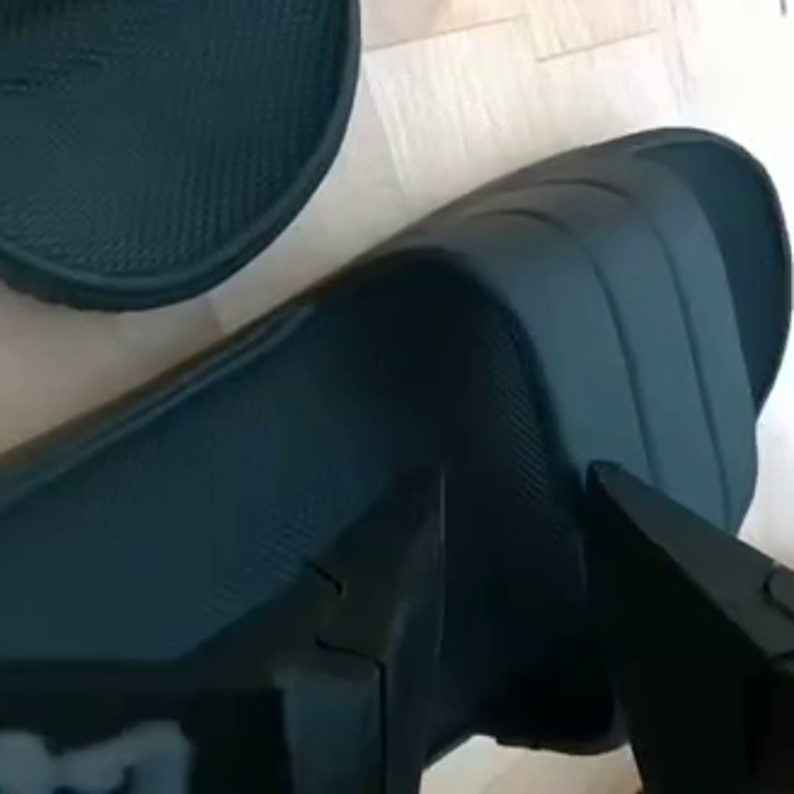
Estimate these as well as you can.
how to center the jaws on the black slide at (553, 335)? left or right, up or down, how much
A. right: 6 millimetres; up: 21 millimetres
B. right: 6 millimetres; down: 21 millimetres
A
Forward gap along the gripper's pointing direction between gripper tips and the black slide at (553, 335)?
9 millimetres.
